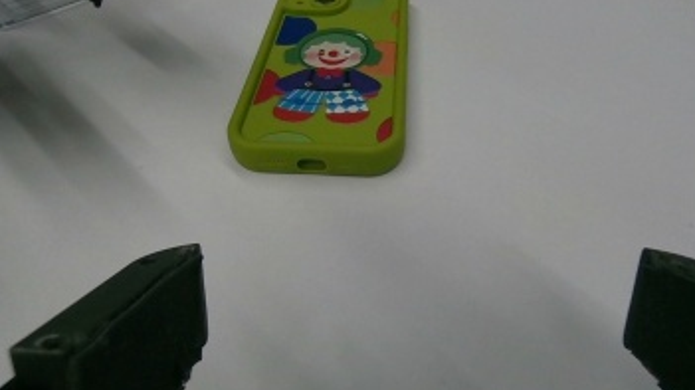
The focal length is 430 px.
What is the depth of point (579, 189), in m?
0.18
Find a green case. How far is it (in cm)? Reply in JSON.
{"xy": [317, 115], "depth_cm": 18.9}
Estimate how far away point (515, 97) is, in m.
0.21
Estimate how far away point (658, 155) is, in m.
0.19
